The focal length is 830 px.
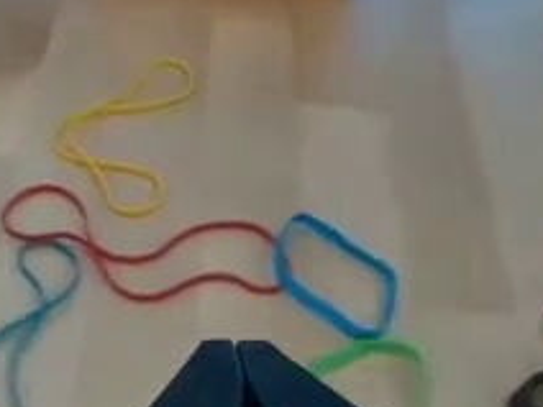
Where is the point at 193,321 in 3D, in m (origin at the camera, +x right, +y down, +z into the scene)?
(-0.034, 0.051, 0.354)

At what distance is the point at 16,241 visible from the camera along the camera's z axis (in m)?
0.368

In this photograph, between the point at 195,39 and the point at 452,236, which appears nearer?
the point at 452,236

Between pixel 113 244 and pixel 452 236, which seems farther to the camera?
pixel 452 236

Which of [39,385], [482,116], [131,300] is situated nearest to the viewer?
[39,385]

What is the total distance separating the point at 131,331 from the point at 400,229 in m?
0.141

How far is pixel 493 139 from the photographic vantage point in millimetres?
461

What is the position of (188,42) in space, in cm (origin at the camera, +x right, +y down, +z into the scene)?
(-5.0, -9.3, 48.3)

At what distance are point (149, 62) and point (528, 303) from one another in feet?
0.763

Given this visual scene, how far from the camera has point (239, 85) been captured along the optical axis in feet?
1.517

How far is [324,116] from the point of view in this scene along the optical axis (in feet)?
1.494

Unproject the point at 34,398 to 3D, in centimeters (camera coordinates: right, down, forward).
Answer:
(-9.4, 7.7, 31.7)

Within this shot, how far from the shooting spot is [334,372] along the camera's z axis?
0.349 metres

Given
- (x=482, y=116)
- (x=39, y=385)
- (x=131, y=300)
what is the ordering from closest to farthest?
(x=39, y=385) → (x=131, y=300) → (x=482, y=116)

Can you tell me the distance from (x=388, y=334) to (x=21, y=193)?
0.180m

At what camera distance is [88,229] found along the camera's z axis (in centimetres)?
37.8

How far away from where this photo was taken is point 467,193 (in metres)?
0.431

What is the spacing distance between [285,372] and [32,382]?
0.251 m

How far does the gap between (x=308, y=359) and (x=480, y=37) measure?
261 mm

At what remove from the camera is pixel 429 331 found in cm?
37.1

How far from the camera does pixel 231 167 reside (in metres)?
0.420

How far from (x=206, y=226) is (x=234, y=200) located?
0.85 inches

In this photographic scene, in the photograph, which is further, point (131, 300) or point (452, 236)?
point (452, 236)
